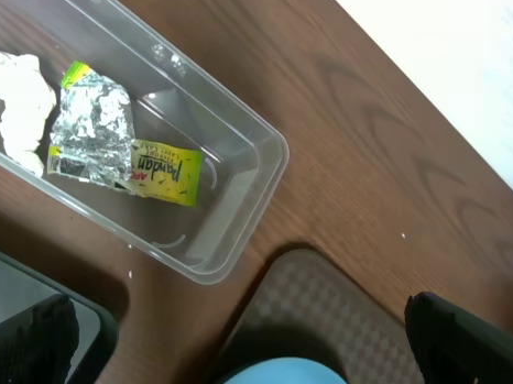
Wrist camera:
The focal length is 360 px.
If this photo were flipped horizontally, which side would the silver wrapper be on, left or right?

right

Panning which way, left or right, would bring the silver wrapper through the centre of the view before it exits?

left

